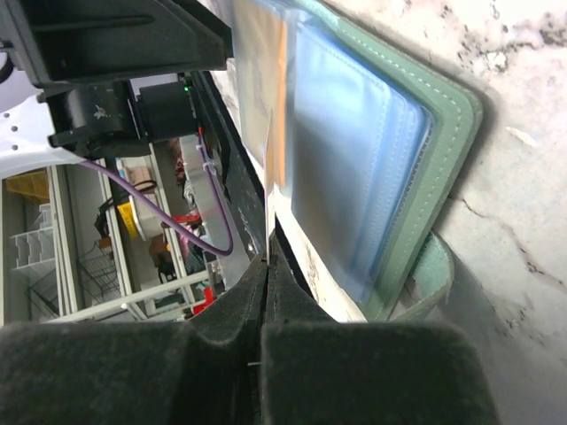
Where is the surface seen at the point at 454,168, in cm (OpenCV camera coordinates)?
(4.1, -1.1, 8.4)

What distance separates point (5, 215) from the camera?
2183 millimetres

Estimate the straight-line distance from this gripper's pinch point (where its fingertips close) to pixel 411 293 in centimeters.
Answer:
5.7

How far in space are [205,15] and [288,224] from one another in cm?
14.1

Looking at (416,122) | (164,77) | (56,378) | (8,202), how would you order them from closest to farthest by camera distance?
(56,378) → (416,122) → (164,77) → (8,202)

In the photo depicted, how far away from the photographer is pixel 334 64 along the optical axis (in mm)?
107

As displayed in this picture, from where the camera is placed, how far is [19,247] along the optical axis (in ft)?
6.96

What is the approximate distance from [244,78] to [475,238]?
0.14 meters

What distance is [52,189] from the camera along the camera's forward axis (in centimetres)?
228.5

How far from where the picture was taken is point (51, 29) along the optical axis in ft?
0.49

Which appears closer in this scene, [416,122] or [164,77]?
[416,122]

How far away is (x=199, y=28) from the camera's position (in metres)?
0.16

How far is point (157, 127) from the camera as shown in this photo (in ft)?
1.25

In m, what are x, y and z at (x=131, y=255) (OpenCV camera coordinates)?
(-0.997, 0.260, 2.228)

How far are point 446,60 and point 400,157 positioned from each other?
0.083ft

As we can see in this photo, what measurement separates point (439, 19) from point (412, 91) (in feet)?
0.05

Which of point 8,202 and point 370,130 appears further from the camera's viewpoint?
point 8,202

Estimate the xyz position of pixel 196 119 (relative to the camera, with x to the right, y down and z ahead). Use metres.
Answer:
(-0.103, -0.108, 0.395)

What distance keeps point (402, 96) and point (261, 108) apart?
0.337 ft

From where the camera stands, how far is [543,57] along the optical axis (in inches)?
2.46

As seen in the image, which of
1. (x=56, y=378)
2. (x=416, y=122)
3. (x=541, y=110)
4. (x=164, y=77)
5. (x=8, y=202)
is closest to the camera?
(x=56, y=378)

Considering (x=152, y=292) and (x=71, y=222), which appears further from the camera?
(x=71, y=222)

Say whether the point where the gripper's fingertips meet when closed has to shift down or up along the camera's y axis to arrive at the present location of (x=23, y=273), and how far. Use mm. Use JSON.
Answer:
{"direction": "down", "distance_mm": 328}

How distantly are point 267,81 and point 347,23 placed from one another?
62 millimetres

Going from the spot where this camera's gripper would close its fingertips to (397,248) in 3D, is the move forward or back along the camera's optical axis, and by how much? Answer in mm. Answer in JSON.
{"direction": "back", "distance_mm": 38}

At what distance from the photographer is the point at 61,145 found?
34.0cm

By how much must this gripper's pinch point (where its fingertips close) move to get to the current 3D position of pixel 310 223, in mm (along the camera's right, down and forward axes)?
(17, -15, 18)
